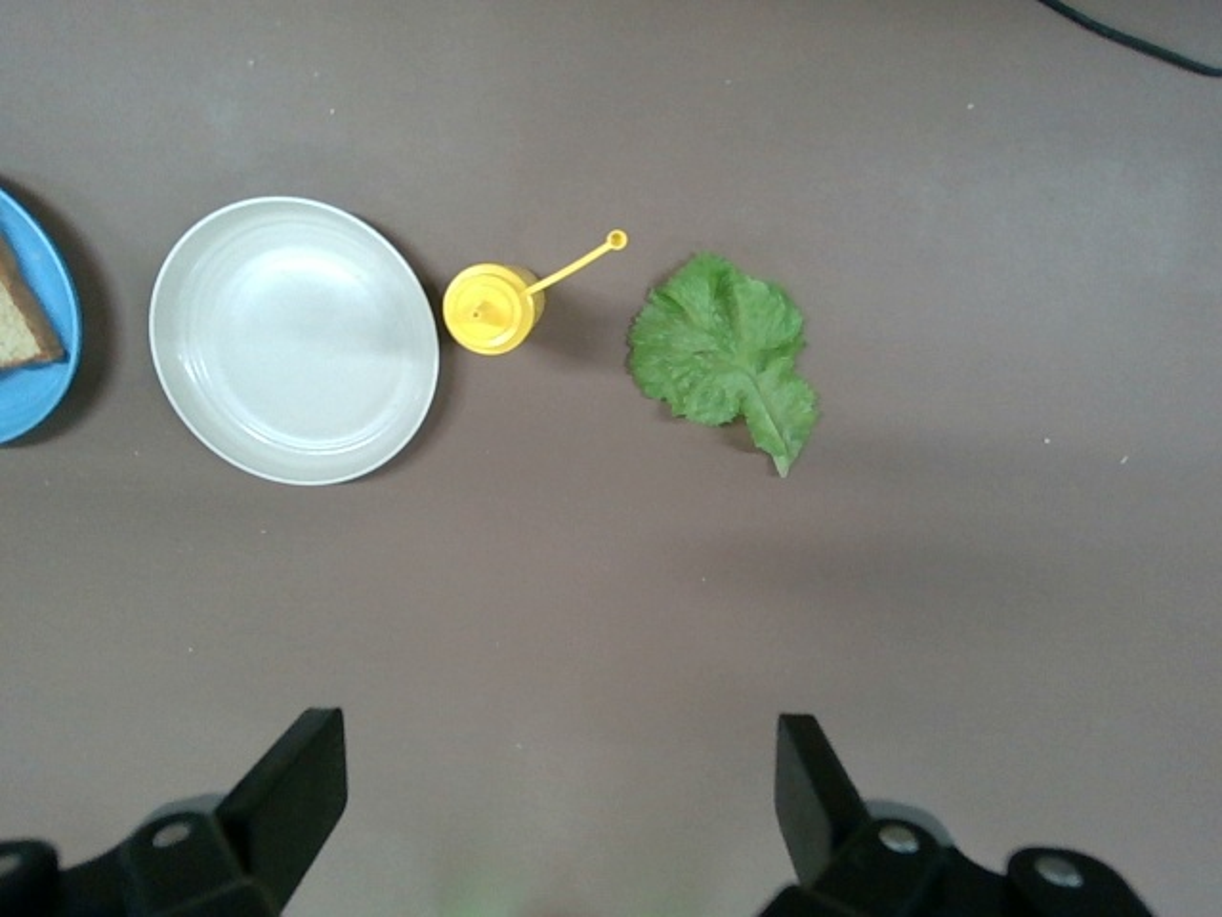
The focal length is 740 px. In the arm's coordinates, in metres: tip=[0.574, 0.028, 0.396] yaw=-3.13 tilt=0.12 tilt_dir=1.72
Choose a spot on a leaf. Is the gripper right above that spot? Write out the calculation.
Leaf: at (715, 339)
Where the gripper would land: (586, 419)
Gap right in the picture ≈ 0.093 m
Gap up in the picture ≈ 0.059 m
Picture right, in the arm's axes = (cos(yaw), sin(yaw)) = (cos(-3.13), sin(-3.13)) = (-1.000, -0.012)
Picture up, in the arm's axes = (-sin(yaw), cos(yaw)) = (0.012, -1.000)
Move = gap right * picture right + gap up * picture up = 0.093 * (-1.000, -0.012) + 0.059 * (0.012, -1.000) = (-0.092, -0.060) m
New position = tip + move = (0.574, 0.028) + (-0.092, -0.060) = (0.482, -0.032) m
Length of the move = sqrt((-0.092)^2 + (-0.060)^2) = 0.110 m
Lined up (within 0.02 m)? 0.110 >= 0.02, so no
